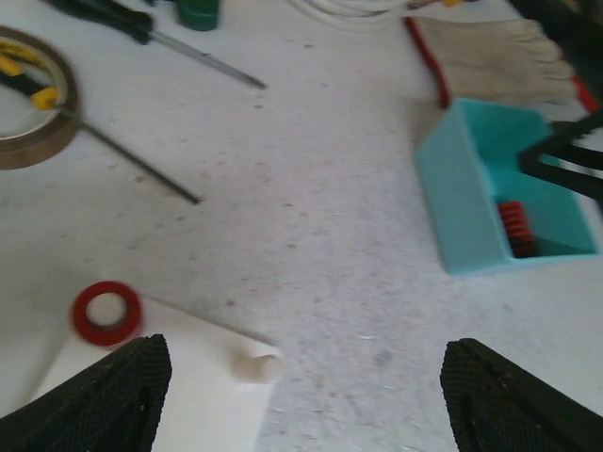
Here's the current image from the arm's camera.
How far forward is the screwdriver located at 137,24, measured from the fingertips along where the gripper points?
25.5 cm
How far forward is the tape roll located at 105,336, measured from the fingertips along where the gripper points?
5.1 cm
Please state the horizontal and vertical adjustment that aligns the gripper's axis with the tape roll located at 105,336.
left by 8.9 cm / down by 3.9 cm
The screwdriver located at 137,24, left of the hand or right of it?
left
